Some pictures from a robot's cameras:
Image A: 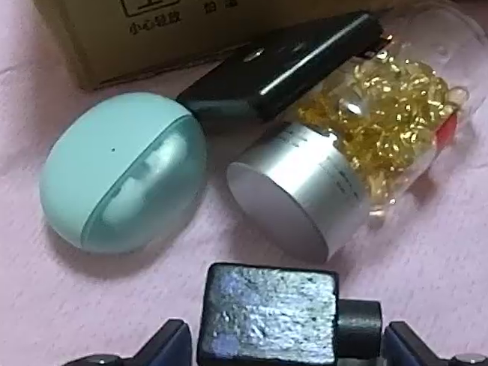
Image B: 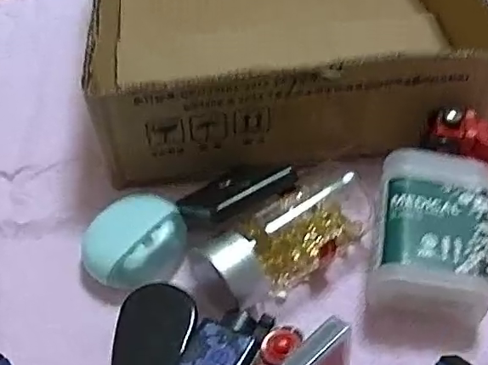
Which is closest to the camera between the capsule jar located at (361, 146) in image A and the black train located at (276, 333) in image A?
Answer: The black train
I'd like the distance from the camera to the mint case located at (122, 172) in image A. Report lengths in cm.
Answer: 16.8 centimetres
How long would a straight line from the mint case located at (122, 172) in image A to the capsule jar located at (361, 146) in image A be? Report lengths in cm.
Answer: 7.3 centimetres
